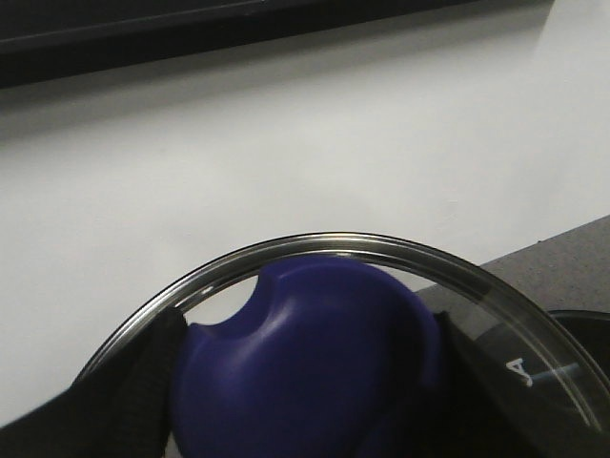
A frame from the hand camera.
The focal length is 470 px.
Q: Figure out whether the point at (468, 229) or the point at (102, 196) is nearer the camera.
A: the point at (102, 196)
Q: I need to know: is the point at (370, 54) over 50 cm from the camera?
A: nope
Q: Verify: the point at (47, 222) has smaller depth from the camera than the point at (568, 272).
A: yep
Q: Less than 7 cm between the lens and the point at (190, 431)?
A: nope
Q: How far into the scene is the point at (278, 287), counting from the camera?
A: about 11.1 cm
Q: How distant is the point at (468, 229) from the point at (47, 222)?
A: about 40.0 cm
